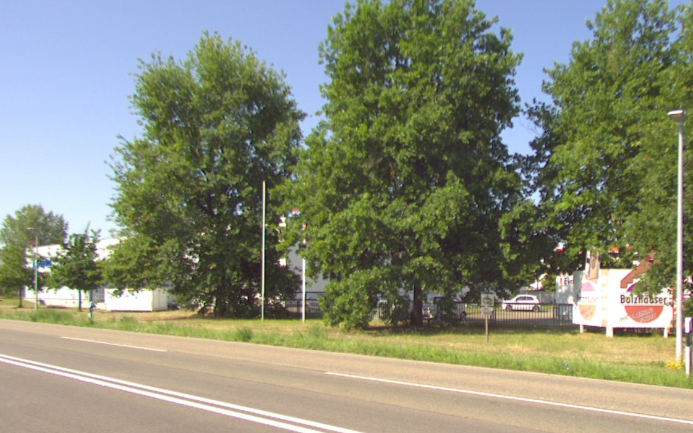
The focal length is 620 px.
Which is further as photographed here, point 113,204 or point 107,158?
point 113,204

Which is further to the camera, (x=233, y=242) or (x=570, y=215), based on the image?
(x=233, y=242)

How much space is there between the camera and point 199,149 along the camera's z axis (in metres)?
35.2

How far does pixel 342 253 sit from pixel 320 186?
369cm

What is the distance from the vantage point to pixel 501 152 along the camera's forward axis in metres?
24.5

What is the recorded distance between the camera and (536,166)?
88.1ft

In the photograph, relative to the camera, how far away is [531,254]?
2297 centimetres

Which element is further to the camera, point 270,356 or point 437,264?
point 437,264

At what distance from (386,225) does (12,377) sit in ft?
47.2

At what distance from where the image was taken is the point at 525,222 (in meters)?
22.7

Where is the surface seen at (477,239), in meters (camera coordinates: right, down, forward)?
(5.03, 0.87, 23.35)

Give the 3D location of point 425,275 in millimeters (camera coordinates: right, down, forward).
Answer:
(2822, 2034, 21762)

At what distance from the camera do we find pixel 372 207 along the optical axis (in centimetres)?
2336

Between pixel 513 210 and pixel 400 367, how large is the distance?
1190 centimetres

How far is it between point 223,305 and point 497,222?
689 inches

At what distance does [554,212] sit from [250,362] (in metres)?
15.1

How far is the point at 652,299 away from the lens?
1763 cm

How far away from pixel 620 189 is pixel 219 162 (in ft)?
76.4

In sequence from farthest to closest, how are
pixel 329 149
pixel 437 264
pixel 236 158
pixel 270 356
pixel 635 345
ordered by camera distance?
pixel 236 158 → pixel 329 149 → pixel 437 264 → pixel 635 345 → pixel 270 356

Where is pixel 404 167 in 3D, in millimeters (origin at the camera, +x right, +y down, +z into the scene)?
(2148, -1754, 22757)

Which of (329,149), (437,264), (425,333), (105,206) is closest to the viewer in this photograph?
(437,264)

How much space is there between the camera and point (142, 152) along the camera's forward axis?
116 ft

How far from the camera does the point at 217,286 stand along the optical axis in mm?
32767
